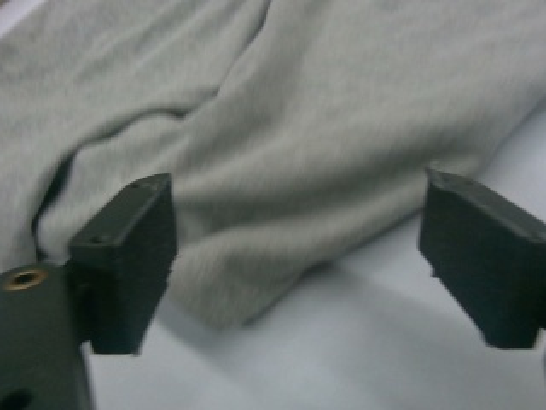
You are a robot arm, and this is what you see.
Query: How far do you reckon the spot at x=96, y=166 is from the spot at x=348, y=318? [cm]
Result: approximately 13.5 cm
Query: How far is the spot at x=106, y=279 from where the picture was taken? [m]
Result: approximately 0.070 m
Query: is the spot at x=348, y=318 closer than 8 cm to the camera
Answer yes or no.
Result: no
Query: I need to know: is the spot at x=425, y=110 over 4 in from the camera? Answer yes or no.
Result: yes
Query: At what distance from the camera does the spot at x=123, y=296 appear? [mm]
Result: approximately 71 mm
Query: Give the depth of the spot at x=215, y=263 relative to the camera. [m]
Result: approximately 0.124 m
